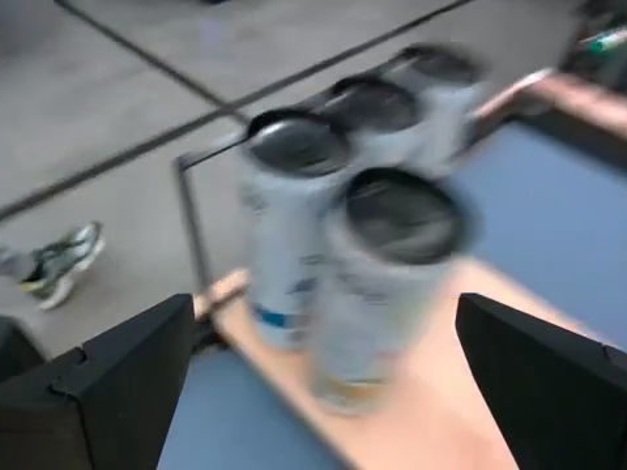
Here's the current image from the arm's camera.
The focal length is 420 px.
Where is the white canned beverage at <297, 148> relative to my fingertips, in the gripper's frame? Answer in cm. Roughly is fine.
Move 1cm to the left, 3cm up and 11cm forward.
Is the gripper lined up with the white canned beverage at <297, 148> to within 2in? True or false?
True.
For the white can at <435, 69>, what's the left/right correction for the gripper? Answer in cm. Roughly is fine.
8cm to the right.
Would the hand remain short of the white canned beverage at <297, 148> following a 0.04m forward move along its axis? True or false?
True.
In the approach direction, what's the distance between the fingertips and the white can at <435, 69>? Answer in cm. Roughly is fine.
About 19cm, forward only.
